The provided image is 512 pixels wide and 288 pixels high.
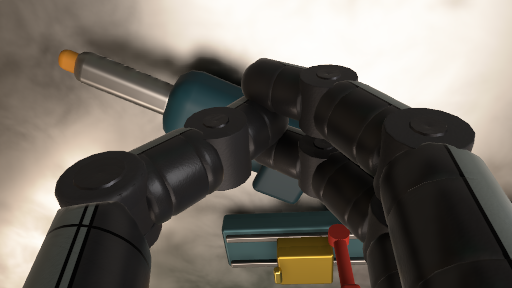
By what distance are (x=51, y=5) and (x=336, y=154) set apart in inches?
10.87

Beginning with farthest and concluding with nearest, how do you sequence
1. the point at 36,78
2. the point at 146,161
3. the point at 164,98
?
1. the point at 36,78
2. the point at 164,98
3. the point at 146,161

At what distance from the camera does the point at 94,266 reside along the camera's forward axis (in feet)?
0.21

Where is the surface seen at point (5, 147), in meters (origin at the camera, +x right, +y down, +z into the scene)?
(-0.248, 0.003, 0.363)

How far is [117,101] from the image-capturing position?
1.076 ft

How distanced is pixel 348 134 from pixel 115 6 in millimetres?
257

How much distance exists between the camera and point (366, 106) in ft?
0.28

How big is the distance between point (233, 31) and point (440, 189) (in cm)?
25.3

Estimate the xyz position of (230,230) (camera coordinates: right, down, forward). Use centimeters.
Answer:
(-2.6, 9.0, 37.9)

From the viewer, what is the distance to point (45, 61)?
31.0cm

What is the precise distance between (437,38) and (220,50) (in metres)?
0.17

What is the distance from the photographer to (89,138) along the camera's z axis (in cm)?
35.2

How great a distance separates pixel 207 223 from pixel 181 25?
0.718ft

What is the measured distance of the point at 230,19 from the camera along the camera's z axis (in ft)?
0.93

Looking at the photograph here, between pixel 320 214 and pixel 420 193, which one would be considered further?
pixel 320 214

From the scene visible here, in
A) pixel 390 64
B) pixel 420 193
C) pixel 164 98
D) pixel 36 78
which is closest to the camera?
pixel 420 193

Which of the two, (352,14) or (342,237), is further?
(342,237)

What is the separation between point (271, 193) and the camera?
28.6 cm

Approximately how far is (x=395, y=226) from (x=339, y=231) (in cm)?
29.4

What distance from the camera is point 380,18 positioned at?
0.28 metres

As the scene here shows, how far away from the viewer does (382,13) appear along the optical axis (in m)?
0.28

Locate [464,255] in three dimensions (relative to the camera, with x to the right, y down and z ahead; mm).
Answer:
(28, 15, 49)

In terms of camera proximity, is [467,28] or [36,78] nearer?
[467,28]
